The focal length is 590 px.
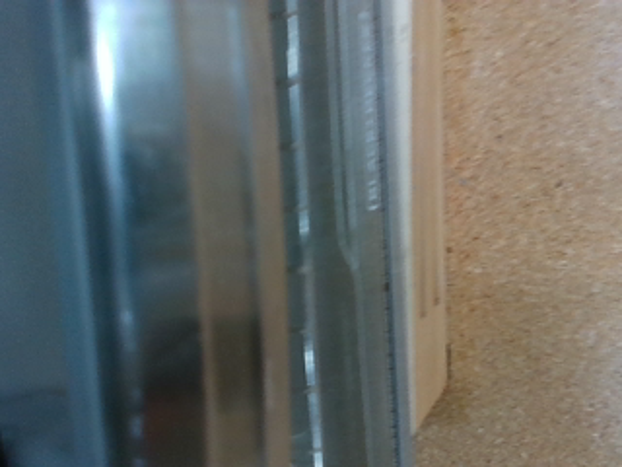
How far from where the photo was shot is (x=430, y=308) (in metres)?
0.266

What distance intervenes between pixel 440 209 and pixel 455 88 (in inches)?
2.25

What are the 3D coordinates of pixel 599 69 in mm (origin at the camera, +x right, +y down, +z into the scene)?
(119, -70, 257)

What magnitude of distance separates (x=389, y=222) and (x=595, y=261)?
0.105m

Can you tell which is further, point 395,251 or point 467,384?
point 467,384

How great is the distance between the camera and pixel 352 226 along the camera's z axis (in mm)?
214

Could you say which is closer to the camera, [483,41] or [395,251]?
[395,251]

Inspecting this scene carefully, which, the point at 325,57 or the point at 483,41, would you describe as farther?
the point at 483,41

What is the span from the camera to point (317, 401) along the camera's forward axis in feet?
0.619

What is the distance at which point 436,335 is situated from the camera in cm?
27.6

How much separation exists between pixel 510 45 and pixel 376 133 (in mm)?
95

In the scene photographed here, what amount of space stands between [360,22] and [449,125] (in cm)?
8.9

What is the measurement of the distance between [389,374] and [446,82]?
0.141 metres

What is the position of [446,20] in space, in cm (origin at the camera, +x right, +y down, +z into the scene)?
(5.8, -9.9, 27.9)

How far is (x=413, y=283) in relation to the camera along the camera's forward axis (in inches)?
9.52

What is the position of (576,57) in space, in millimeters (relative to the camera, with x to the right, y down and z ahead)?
(111, -76, 260)

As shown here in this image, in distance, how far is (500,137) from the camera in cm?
27.5

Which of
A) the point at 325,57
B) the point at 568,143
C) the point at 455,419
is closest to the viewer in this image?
the point at 325,57

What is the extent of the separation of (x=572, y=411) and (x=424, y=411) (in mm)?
74

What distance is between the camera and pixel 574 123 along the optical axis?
0.263 meters

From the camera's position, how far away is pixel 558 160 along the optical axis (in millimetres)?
266

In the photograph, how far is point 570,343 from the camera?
0.272m

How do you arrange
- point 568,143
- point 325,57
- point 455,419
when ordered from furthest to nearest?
point 455,419, point 568,143, point 325,57
